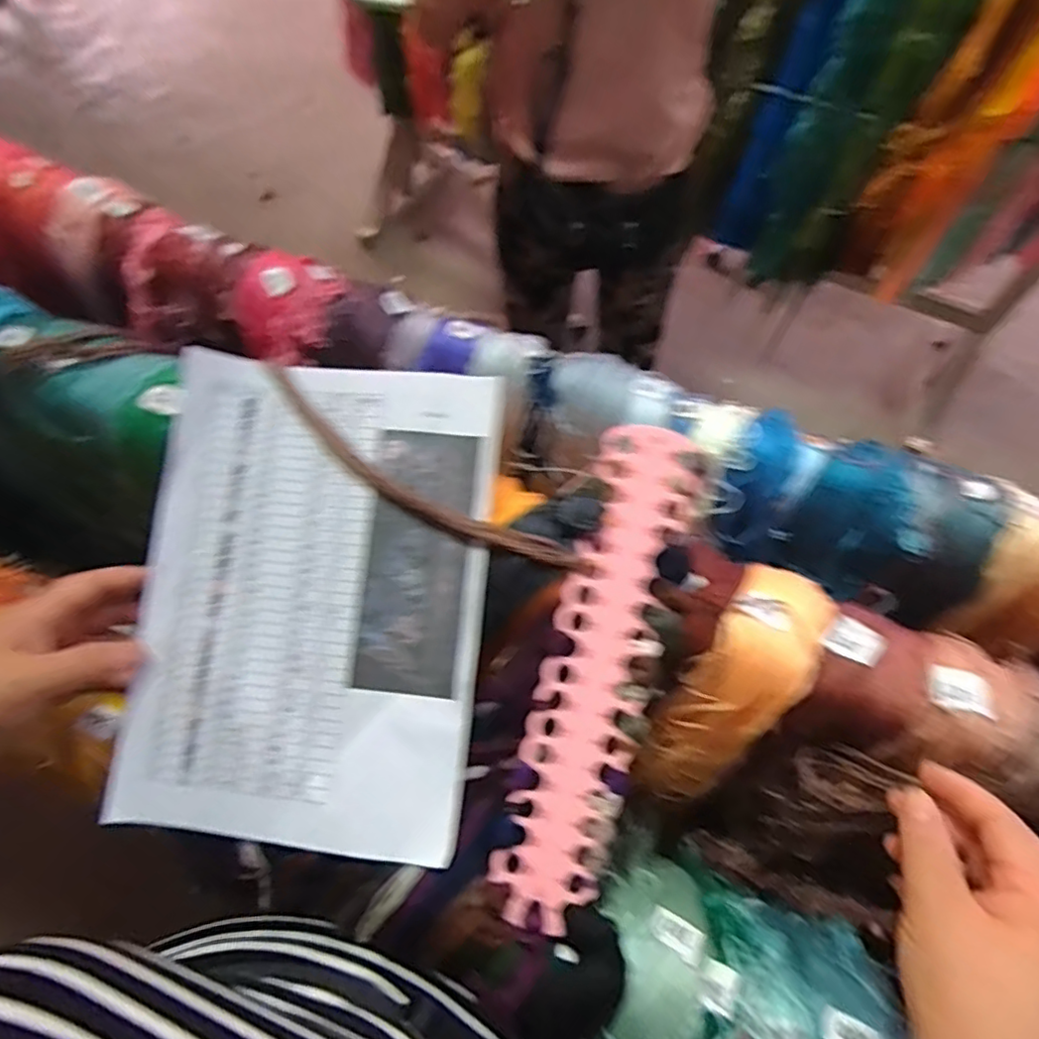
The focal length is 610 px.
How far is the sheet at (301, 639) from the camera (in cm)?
38.0
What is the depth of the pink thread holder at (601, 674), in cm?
35.6
